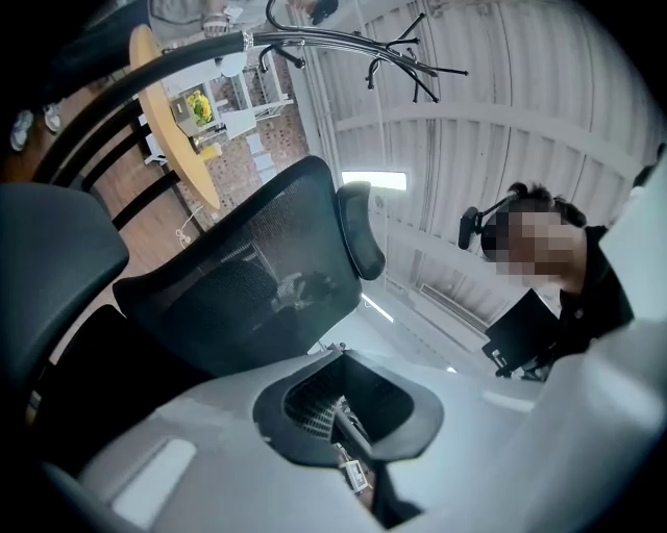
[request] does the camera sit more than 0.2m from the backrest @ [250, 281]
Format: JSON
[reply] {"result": true}
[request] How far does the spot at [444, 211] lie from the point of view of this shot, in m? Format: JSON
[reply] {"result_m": 1.64}
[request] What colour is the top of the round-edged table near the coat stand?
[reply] The table top is a light yellowish-brown wood colour.
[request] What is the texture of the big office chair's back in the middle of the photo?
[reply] A fine mesh
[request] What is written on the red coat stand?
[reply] The coat stand is black, not red.
